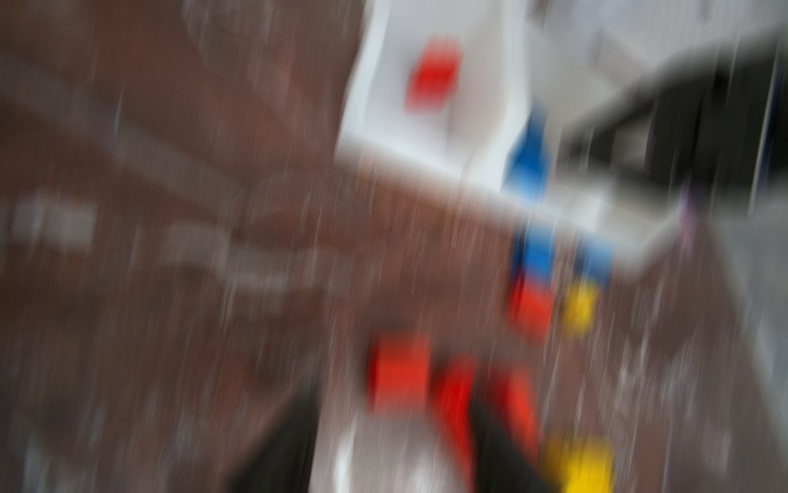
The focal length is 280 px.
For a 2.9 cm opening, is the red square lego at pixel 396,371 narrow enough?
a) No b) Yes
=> a) No
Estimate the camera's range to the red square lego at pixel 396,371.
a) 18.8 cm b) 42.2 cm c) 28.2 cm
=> a) 18.8 cm
